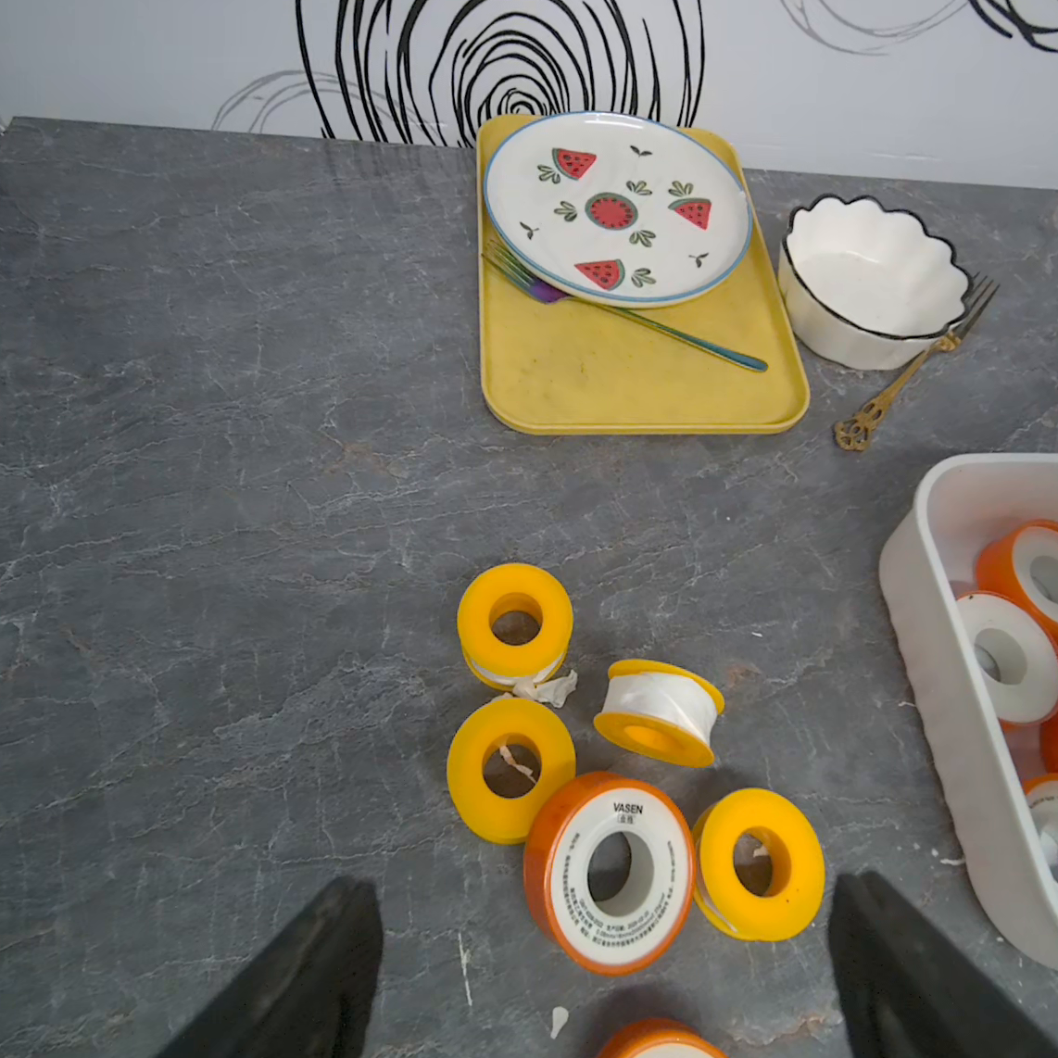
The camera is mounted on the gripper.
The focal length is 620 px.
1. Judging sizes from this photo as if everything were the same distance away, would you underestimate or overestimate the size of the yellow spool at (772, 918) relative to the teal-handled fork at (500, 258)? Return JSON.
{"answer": "overestimate"}
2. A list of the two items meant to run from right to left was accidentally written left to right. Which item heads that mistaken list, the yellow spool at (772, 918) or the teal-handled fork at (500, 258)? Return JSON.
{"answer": "the teal-handled fork"}
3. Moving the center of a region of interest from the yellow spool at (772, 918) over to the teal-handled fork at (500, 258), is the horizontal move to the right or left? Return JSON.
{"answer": "left"}
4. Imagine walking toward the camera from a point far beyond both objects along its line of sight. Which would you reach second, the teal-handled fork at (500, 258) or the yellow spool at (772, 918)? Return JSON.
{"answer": "the yellow spool"}
